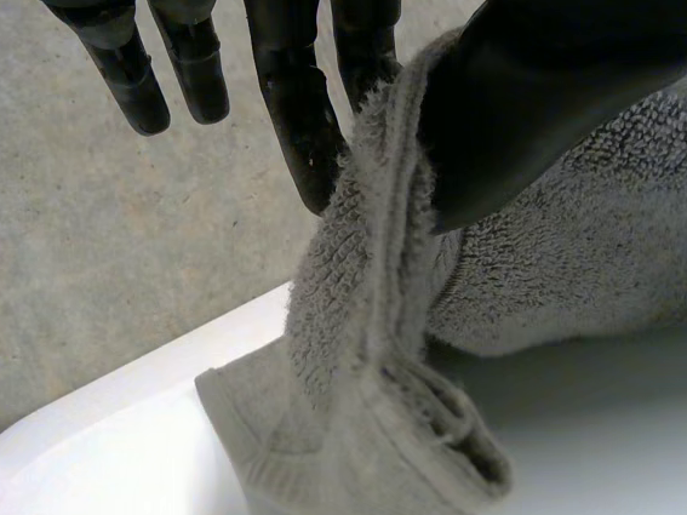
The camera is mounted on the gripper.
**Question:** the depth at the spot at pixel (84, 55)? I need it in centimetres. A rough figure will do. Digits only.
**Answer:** 52

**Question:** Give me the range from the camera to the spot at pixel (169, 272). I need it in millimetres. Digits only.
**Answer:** 588

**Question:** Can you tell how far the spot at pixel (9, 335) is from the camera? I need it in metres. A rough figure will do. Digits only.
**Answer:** 0.54

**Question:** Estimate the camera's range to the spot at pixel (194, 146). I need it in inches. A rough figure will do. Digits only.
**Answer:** 23

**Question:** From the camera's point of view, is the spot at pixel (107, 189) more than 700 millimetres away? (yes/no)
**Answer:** No

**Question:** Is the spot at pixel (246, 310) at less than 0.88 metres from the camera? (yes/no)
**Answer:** Yes

